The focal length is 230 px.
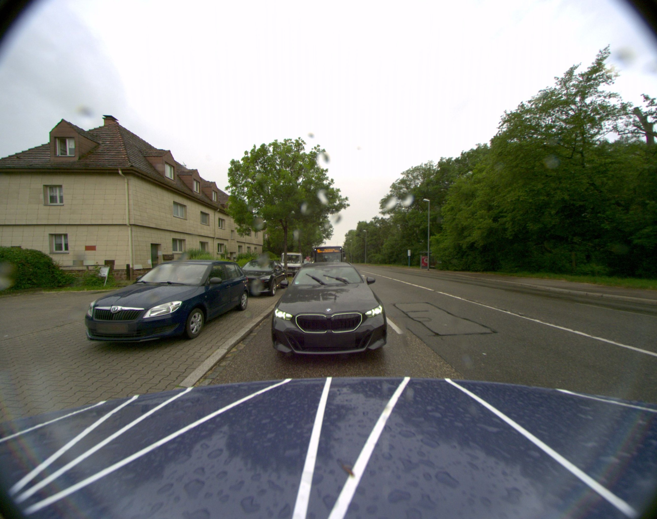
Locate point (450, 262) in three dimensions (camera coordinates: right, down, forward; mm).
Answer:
(16201, -5, 31096)

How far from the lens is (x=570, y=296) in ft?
34.0

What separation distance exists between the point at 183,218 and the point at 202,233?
255 cm

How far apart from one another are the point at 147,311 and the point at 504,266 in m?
27.2

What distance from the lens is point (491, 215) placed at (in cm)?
2151

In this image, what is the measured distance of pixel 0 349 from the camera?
406 cm

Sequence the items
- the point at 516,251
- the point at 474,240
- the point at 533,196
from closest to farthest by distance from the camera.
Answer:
1. the point at 533,196
2. the point at 516,251
3. the point at 474,240

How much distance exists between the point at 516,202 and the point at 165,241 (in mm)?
22933

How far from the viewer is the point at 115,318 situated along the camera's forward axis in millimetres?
3498

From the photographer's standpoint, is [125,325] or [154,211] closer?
[125,325]

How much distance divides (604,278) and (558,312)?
10.6 meters

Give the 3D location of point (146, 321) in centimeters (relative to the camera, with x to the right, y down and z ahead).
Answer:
(-286, 93, 359)

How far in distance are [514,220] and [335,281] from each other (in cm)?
1735

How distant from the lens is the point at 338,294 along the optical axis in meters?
4.56

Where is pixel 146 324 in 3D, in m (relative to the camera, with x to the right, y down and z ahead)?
(-2.85, 0.97, 3.58)

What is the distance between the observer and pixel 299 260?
67.4ft

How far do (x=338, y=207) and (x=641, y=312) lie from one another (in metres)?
13.3

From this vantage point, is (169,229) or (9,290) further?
(169,229)

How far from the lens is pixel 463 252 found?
28.5m

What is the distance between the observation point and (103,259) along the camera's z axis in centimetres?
1291

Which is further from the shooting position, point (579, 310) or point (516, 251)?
point (516, 251)

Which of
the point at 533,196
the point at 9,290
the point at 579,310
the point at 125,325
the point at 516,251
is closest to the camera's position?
the point at 125,325

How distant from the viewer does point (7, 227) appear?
1267cm
